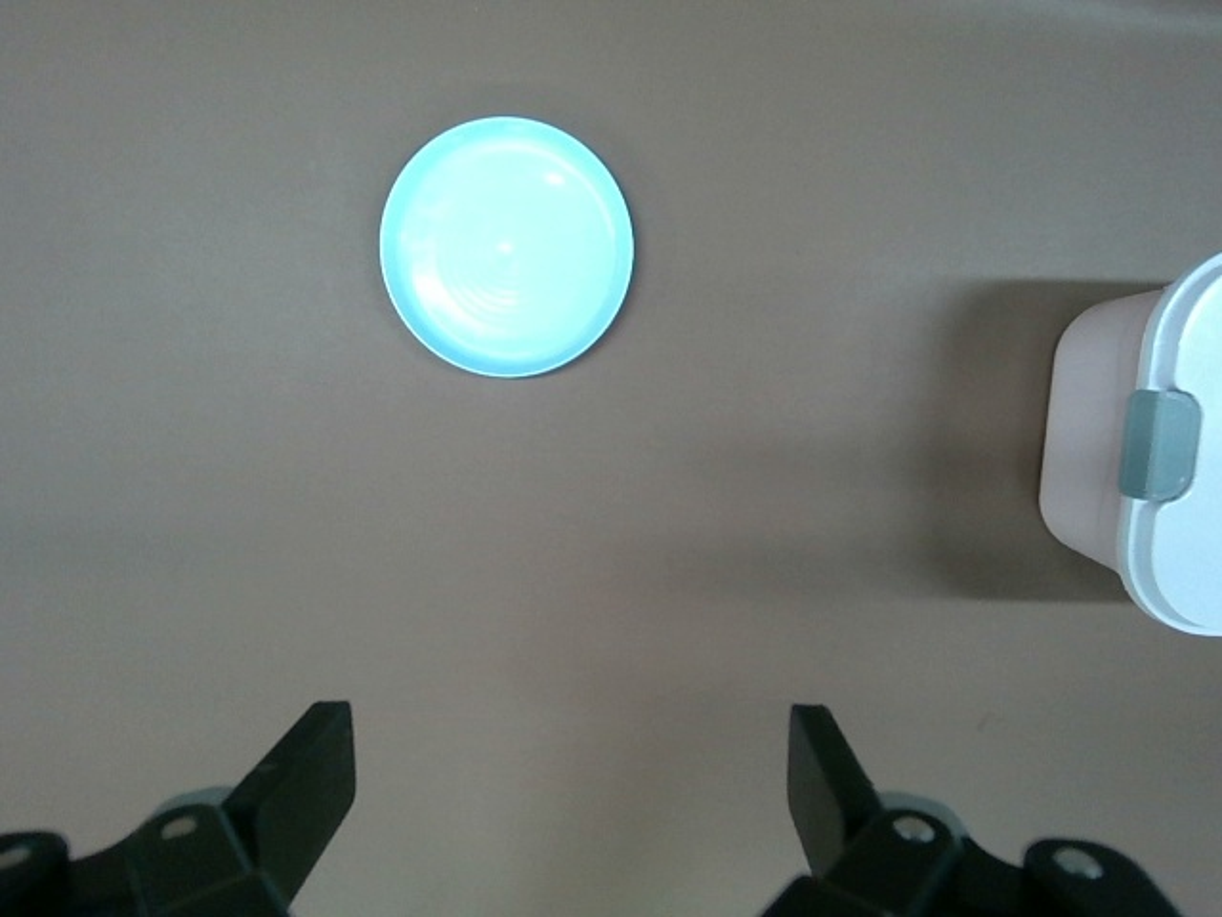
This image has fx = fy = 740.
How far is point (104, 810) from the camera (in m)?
0.61
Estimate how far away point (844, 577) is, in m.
0.60
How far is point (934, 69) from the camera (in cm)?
54.7
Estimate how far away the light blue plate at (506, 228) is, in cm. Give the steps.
Real size ≈ 18.6 cm
Opposite edges: (506, 117), (506, 377)
Apparent size = 377 − 117 = 260 px
Depth = focal length × real size ÷ apparent size = 740 × 18.6 ÷ 260 = 52.9 cm
